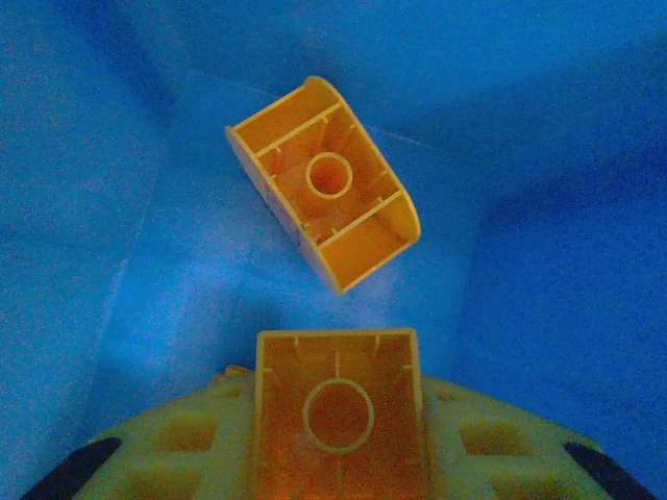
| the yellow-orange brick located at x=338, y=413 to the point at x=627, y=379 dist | 67 millimetres. |
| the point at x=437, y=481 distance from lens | 60 millimetres. |
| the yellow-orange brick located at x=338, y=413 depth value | 80 millimetres. |
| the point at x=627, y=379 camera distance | 91 millimetres. |
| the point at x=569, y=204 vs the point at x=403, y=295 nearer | The point at x=569, y=204. |
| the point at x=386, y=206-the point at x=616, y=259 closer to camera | The point at x=616, y=259. |
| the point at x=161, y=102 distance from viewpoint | 133 millimetres. |
